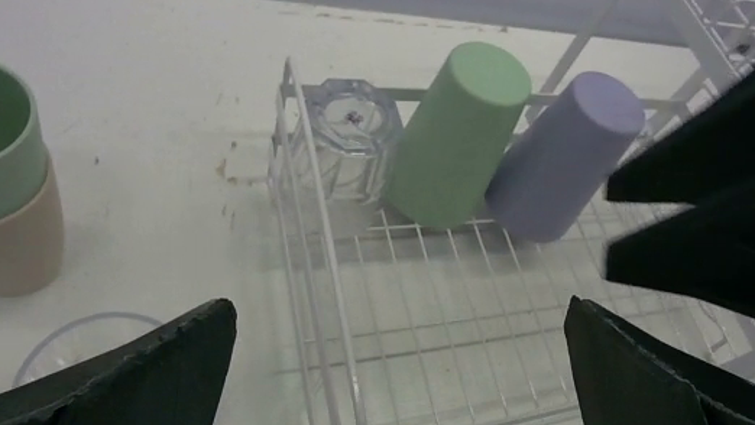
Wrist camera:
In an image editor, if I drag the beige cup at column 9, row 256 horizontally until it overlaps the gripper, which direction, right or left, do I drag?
right
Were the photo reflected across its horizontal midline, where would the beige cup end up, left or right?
left
